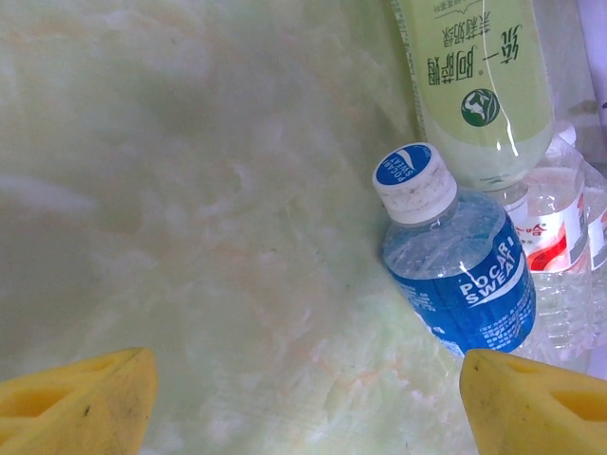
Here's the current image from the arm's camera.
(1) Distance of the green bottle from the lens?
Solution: 16cm
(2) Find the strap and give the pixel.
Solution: This photo doesn't show any strap.
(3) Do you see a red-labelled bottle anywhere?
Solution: yes
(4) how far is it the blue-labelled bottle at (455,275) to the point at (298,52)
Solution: 11cm
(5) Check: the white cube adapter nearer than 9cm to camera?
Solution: I can't see the white cube adapter here.
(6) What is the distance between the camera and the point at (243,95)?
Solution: 13cm
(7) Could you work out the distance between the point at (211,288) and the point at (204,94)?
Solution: 7cm
